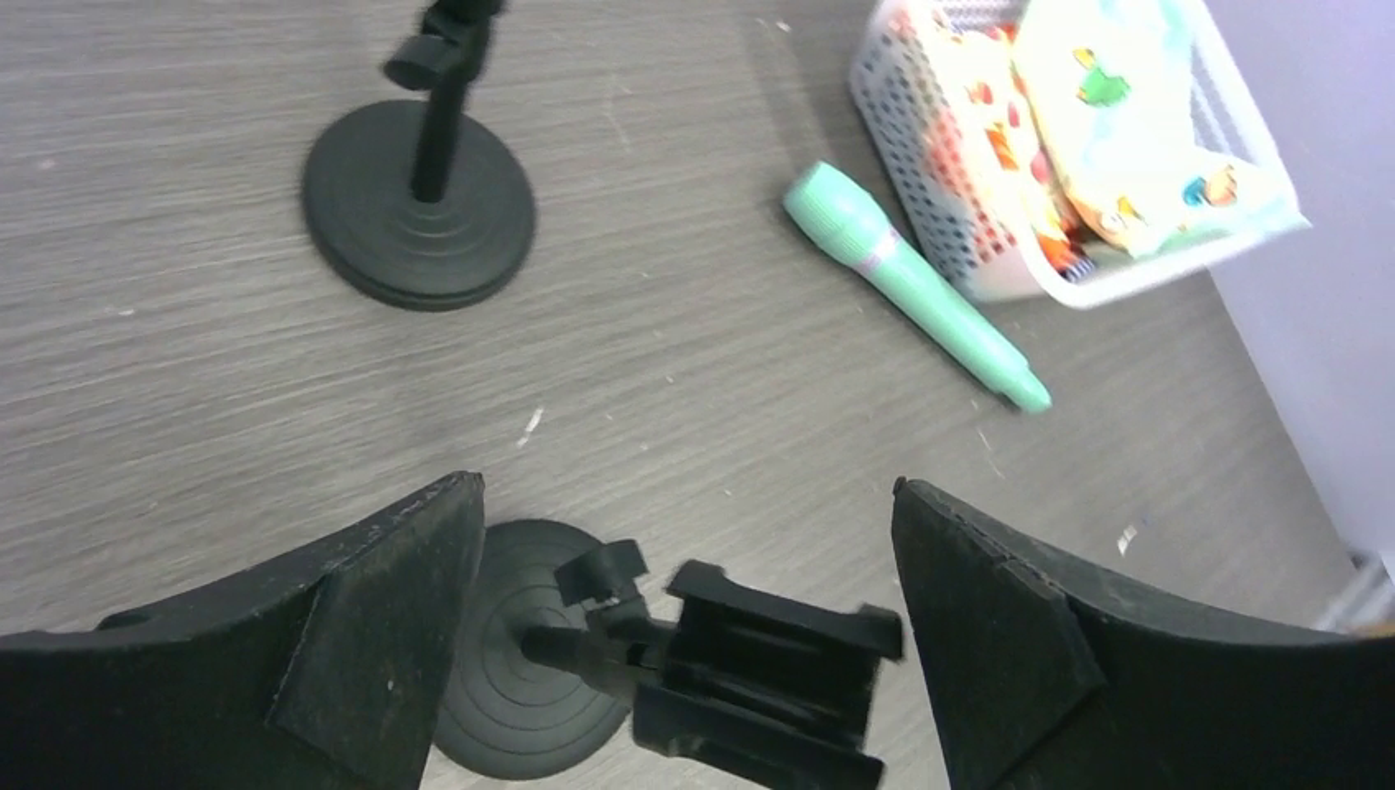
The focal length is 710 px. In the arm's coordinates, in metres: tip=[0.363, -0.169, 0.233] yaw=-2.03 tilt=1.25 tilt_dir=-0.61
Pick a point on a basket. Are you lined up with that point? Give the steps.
Basket: at (981, 247)
Where the gripper would land if lowered straight down: (505, 576)
Offset right in the image ≈ 0.262 m
Offset up in the image ≈ 0.206 m
Image right, in the arm's axes = (cos(yaw), sin(yaw)) = (cos(-2.03), sin(-2.03)) = (-0.443, -0.896)
Image up, in the arm's axes = (-sin(yaw), cos(yaw)) = (0.896, -0.443)
Move = offset right × image right + offset up × image up = 0.262 × (-0.443, -0.896) + 0.206 × (0.896, -0.443) = (0.069, -0.326) m
Target = tip + move = (0.363, -0.169) + (0.069, -0.326) = (0.432, -0.495) m
Length of the move = √(0.069² + (-0.326)²) = 0.333 m
Lined up (within 0.02 m)? 0.333 ≥ 0.02, so no
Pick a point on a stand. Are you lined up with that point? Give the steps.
Stand: at (413, 190)
Where the gripper would land if lowered straight down: (505, 576)
Offset right in the image ≈ -0.065 m
Offset up in the image ≈ 0.174 m
Image right, in the arm's axes = (cos(yaw), sin(yaw)) = (cos(-2.03), sin(-2.03)) = (-0.443, -0.896)
Image up, in the arm's axes = (-sin(yaw), cos(yaw)) = (0.896, -0.443)
Move = offset right × image right + offset up × image up = -0.065 × (-0.443, -0.896) + 0.174 × (0.896, -0.443) = (0.185, -0.019) m
Target = tip + move = (0.363, -0.169) + (0.185, -0.019) = (0.548, -0.188) m
Length of the move = √(0.185² + (-0.019)²) = 0.186 m
Lined up (within 0.02 m)? 0.186 ≥ 0.02, so no
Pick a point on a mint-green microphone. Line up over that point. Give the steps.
Mint-green microphone: at (829, 206)
Where the gripper would land if lowered straight down: (505, 576)
Offset right in the image ≈ 0.166 m
Offset up in the image ≈ 0.224 m
Image right, in the arm's axes = (cos(yaw), sin(yaw)) = (cos(-2.03), sin(-2.03)) = (-0.443, -0.896)
Image up, in the arm's axes = (-sin(yaw), cos(yaw)) = (0.896, -0.443)
Move = offset right × image right + offset up × image up = 0.166 × (-0.443, -0.896) + 0.224 × (0.896, -0.443) = (0.127, -0.248) m
Target = tip + move = (0.363, -0.169) + (0.127, -0.248) = (0.490, -0.417) m
Length of the move = √(0.127² + (-0.248)²) = 0.279 m
Lined up before moving (within 0.02 m)? 0.279 ≥ 0.02, so no
